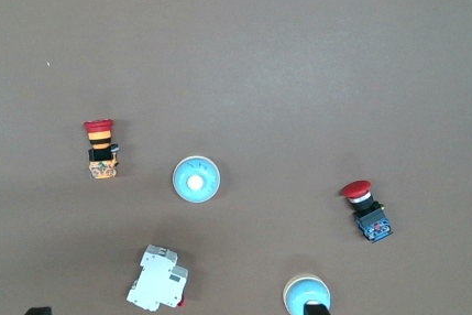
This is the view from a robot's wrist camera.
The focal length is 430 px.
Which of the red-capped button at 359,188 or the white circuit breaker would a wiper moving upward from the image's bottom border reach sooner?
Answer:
The white circuit breaker.
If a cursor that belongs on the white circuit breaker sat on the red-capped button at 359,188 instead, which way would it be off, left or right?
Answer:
Right.
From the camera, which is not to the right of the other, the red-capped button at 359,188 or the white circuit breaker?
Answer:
The white circuit breaker.
